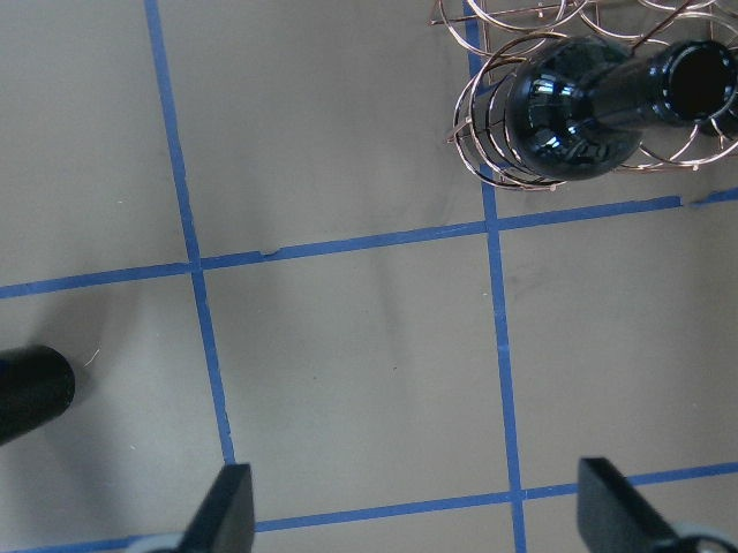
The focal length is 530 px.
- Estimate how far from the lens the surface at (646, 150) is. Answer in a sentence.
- It's 16.7 inches away.
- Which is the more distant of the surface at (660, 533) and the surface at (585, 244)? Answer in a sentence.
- The surface at (585, 244) is more distant.
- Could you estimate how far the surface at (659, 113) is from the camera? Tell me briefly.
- Somewhere near 7.2 inches.
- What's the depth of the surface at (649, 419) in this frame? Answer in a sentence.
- The depth is 18.2 inches.
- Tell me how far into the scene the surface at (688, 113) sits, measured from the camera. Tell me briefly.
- Looks like 7.0 inches.
